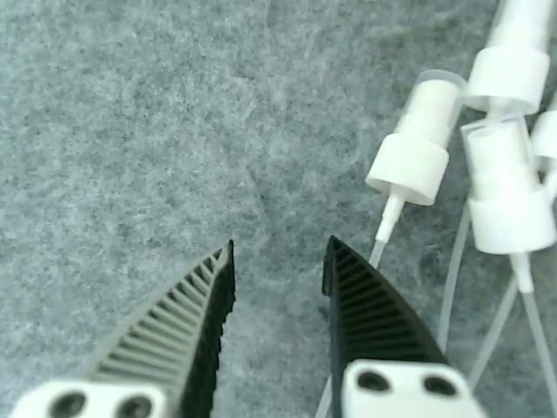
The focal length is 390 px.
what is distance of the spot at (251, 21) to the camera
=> 0.134 metres.
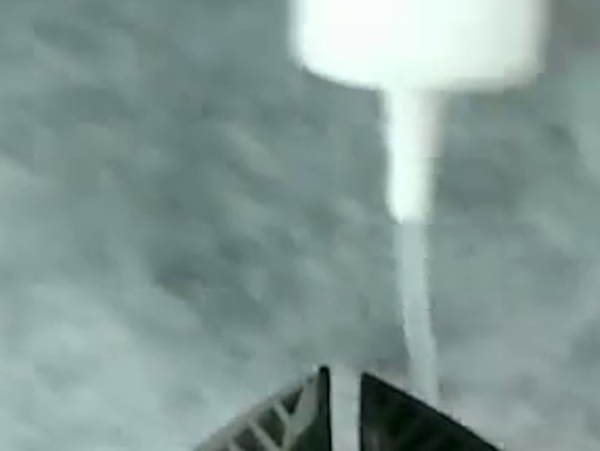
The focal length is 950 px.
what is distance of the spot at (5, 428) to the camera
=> 0.125 metres.
